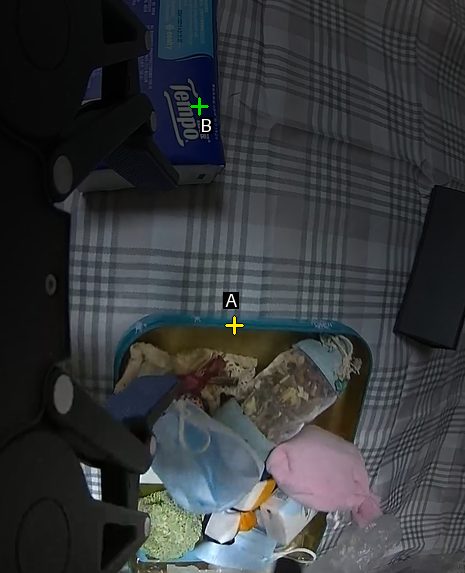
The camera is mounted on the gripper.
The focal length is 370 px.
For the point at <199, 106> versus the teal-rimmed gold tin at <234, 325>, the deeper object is the teal-rimmed gold tin at <234, 325>.
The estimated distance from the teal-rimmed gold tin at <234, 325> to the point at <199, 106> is 14 centimetres.
